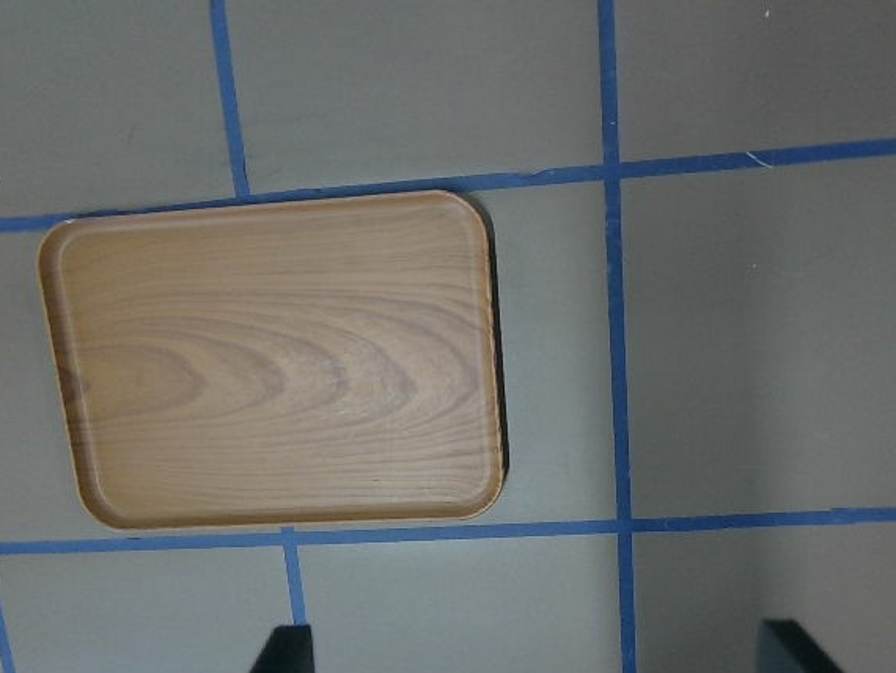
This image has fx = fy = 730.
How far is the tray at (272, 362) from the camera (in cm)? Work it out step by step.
True size ≈ 31.5 cm
Opposite edges: (60, 381), (496, 351)
Size in pixels = sqrt((496 - 60)^2 + (381 - 351)^2) = 437 px
Depth = focal length * true size / size in pixels = 730 * 31.5 / 437 = 52.6 cm
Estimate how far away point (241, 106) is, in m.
0.476
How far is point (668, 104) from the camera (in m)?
0.454
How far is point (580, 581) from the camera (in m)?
0.525
